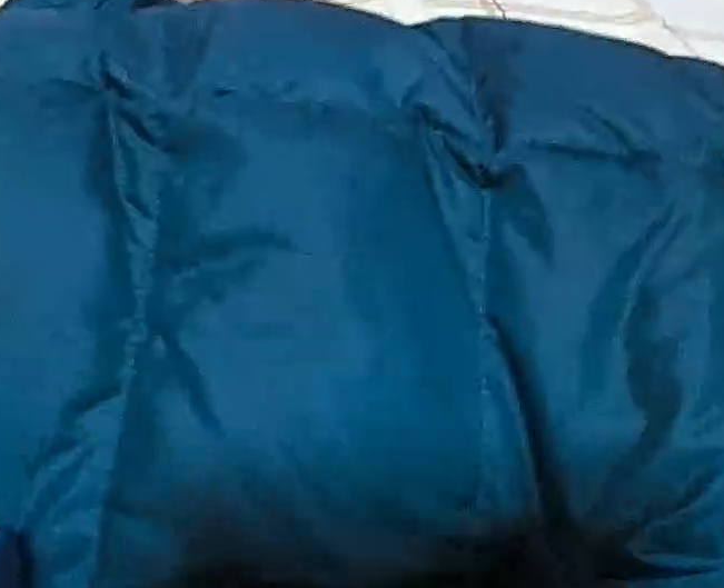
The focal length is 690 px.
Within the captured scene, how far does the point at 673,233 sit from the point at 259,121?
80mm

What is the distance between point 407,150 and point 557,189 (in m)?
0.028

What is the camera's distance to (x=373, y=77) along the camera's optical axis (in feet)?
0.431

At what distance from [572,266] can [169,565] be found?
0.083 m

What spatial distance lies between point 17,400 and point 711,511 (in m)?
0.120

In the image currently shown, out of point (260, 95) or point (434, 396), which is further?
point (260, 95)

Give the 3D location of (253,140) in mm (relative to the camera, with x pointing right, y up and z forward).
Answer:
(-19, 28, 121)

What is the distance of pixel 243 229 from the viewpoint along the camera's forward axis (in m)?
0.114

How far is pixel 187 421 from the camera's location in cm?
10.2

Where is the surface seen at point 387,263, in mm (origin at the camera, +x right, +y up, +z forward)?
(4, 5, 113)

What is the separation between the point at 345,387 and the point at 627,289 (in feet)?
0.174

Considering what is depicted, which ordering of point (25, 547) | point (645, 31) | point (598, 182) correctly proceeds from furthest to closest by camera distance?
point (645, 31) > point (598, 182) > point (25, 547)

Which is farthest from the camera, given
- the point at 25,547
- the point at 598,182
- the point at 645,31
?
the point at 645,31

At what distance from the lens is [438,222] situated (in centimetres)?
11.7

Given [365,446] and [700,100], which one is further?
[700,100]

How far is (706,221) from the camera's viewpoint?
0.122 metres

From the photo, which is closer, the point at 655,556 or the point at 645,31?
the point at 655,556

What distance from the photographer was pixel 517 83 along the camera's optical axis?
136 millimetres

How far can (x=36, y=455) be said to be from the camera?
0.330 ft

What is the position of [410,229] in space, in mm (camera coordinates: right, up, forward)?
(8, 11, 116)

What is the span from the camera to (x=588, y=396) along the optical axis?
0.108 metres

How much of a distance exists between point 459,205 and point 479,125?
0.019m

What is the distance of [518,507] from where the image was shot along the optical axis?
10.4cm
